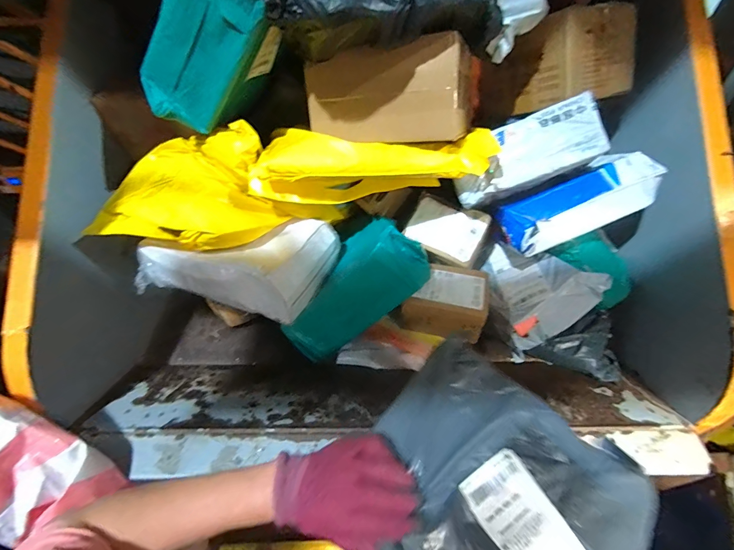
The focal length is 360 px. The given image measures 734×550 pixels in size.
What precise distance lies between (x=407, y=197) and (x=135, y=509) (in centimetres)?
62.7

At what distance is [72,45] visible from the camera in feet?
2.066

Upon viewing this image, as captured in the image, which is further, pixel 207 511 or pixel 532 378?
pixel 532 378

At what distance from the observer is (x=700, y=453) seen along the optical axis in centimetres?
53.8

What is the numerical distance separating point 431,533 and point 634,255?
2.062 feet

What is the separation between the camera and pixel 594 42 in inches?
21.59

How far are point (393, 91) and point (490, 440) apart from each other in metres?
0.458

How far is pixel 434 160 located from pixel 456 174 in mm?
41

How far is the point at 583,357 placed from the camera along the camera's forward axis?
657 mm

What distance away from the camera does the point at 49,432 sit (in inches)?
18.34

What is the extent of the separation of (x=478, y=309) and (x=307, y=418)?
33.3 cm

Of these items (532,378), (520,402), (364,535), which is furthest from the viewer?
(532,378)

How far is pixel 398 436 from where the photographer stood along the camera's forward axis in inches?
14.77

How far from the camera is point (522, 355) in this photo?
0.642 metres

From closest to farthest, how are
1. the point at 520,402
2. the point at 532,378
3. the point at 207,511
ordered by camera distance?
the point at 207,511 < the point at 520,402 < the point at 532,378

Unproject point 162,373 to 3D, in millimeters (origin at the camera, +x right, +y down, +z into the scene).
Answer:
(-403, 194, 701)

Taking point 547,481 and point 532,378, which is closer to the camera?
point 547,481

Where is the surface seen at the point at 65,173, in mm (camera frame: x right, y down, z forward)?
(-515, -174, 609)

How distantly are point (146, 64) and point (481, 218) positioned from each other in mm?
562

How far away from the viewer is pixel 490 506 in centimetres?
35.0

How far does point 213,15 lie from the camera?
1.421 feet

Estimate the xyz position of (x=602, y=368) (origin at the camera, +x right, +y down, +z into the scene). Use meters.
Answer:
(0.438, 0.174, 0.663)

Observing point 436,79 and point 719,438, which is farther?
point 719,438
